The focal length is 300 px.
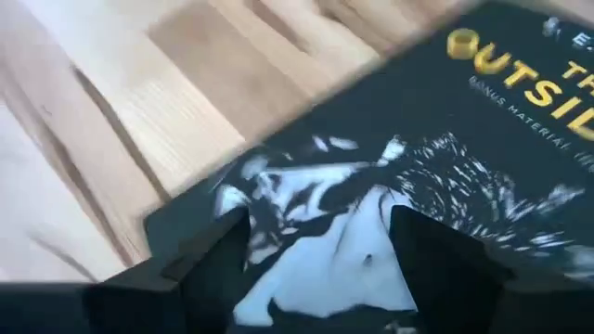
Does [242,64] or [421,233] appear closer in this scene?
[421,233]

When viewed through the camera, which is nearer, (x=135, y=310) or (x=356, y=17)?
(x=135, y=310)

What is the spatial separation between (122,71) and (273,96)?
3.46 inches

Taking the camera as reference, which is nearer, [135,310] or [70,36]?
[135,310]

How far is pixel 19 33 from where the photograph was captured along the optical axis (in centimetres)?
17.7

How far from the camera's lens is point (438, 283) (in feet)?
0.256

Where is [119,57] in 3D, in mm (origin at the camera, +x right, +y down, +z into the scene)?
(-102, -64, 172)

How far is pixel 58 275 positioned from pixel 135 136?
0.245ft

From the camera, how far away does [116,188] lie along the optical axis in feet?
0.499

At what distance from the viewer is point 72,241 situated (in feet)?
0.477

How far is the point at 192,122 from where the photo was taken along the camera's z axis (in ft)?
0.532

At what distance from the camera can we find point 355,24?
177mm

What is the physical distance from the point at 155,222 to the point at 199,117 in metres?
0.059

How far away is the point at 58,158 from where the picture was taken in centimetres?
15.6

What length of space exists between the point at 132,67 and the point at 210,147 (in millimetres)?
68

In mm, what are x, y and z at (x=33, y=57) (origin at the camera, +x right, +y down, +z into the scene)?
(-152, -64, 173)

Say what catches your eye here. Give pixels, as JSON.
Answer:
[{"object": "cover", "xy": [324, 250]}]

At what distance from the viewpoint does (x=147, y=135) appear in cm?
16.0
